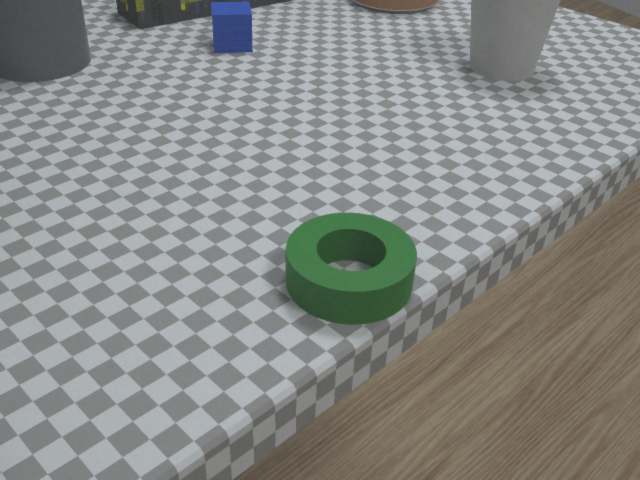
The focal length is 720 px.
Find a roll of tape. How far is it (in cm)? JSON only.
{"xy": [350, 288], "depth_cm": 30.4}
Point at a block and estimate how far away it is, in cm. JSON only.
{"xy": [232, 27], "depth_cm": 54.8}
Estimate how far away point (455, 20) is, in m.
0.636
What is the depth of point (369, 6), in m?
0.645
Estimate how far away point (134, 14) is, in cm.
59.1
